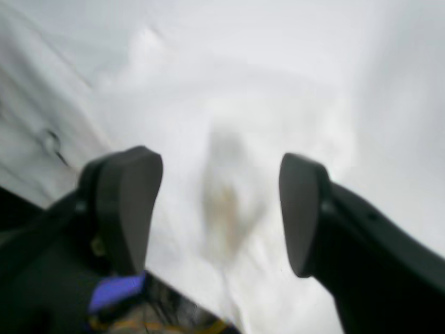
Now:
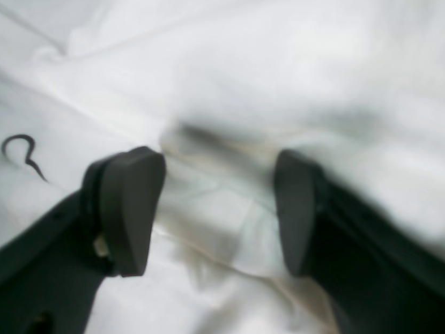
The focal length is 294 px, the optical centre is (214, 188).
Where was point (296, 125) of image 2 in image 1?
[296, 86]
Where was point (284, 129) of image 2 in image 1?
[290, 88]
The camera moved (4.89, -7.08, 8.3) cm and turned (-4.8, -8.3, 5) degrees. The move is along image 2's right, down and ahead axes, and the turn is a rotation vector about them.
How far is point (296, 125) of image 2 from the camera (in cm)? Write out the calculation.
Same point in image 1: (296, 86)
Lens distortion: small
Without the rotation = (296, 86) rotated by (4.8, 8.3, -5) degrees = (337, 42)
Disparity in y = 42 - 125 = -83 px
Pixels from centre = 42 - 188 = -146 px
Depth = (focal length * move down - pixels from centre * move ahead) / disparity = (294 * (-7.08) - (-146) * 8.3) / (-83) = (-2081.52 - (-1211.8)) / (-83) = -869.72 / (-83) = 10.5 cm
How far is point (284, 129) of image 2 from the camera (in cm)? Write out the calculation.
Same point in image 1: (290, 88)
Lens distortion: small
Without the rotation = (290, 88) rotated by (4.8, 8.3, -5) degrees = (330, 45)
Disparity in y = 45 - 129 = -84 px
Pixels from centre = 45 - 188 = -143 px
Depth = (focal length * move down - pixels from centre * move ahead) / disparity = (294 * (-7.08) - (-143) * 8.3) / (-84) = (-2081.52 - (-1186.9)) / (-84) = -894.62 / (-84) = 10.7 cm
